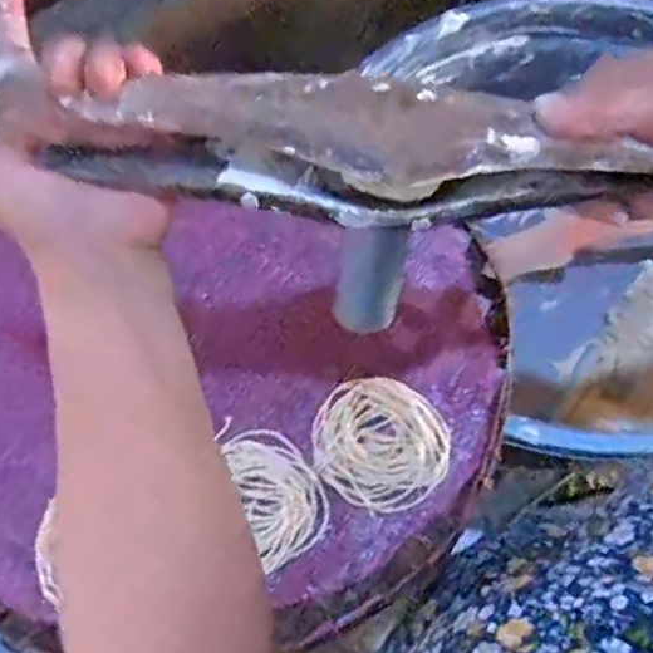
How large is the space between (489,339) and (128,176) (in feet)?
0.778

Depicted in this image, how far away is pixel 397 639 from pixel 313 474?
0.124 m

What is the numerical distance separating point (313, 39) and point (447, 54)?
319 millimetres

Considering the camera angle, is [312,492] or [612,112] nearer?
[612,112]

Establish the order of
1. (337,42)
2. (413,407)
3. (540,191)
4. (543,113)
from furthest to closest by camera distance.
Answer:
(337,42), (413,407), (540,191), (543,113)

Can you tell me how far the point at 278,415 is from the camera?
1.444ft

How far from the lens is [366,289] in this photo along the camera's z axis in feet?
1.260

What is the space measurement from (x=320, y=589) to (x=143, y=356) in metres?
0.162

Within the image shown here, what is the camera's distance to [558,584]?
311 mm

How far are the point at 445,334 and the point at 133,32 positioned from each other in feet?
1.920

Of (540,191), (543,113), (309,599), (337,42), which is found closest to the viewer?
(543,113)

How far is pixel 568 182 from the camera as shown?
1.082 ft

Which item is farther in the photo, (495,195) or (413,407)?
(413,407)

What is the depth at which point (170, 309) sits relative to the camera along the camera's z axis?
13.13 inches

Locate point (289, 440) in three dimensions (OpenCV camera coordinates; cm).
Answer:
(-2.2, 6.6, 43.1)

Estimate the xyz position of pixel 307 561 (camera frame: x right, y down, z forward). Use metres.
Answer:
(-0.010, 0.126, 0.397)

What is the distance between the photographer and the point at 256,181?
0.319m

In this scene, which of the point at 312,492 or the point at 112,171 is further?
the point at 312,492

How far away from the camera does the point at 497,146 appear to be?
30.6 centimetres

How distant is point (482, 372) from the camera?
1.446 feet

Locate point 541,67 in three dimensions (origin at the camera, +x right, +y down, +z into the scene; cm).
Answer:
(20.0, -24.1, 67.8)

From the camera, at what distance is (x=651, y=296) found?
61.4 centimetres

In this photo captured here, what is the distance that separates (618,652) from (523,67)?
0.556 metres
